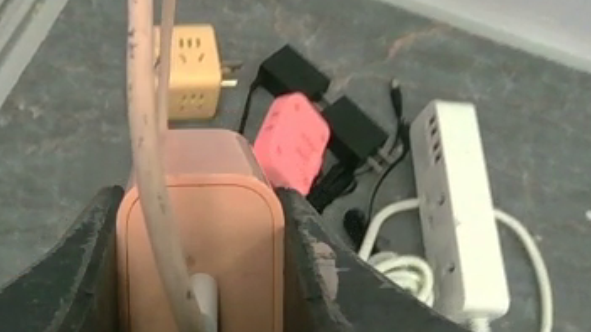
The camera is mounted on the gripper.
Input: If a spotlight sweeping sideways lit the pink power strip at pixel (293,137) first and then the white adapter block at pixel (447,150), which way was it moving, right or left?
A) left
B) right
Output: B
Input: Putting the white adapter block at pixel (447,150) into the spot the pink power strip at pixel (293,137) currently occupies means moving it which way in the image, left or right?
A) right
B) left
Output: B
